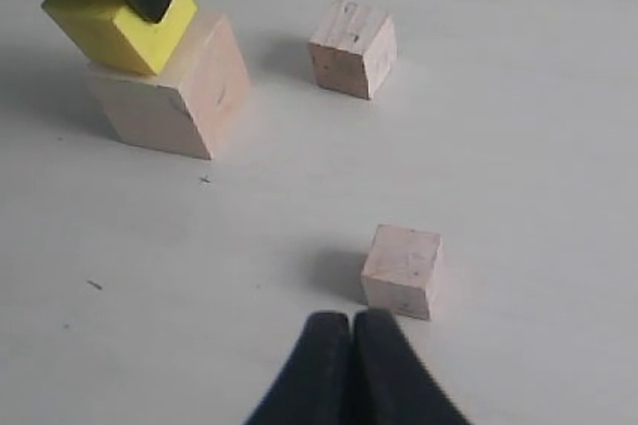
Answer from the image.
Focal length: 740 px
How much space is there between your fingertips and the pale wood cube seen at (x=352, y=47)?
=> Approximately 43.4 centimetres.
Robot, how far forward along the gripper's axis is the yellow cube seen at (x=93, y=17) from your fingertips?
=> Approximately 36.1 centimetres.
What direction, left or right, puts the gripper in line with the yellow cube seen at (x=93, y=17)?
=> Pretty sure it's left.
